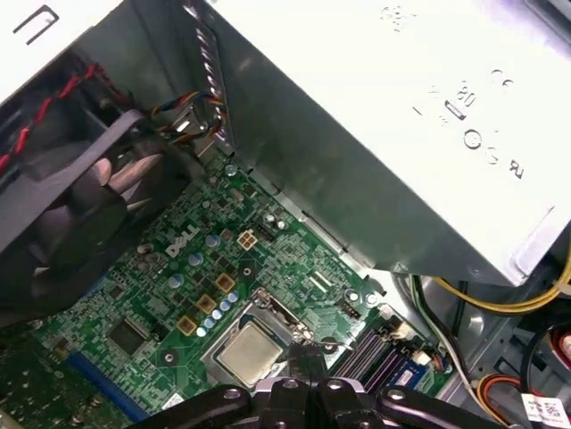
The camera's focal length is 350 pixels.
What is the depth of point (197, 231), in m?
0.24
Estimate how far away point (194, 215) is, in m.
0.24
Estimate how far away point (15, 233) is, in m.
0.09
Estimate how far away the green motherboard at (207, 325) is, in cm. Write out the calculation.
Actual span ≈ 16.0 cm
Edges: (135, 401), (305, 225)
Apparent span = sqrt((305 - 135)^2 + (401 - 225)^2) = 245 px
Depth = focal length * actual span / apparent span = 350 * 16.0 / 245 = 22.9 cm
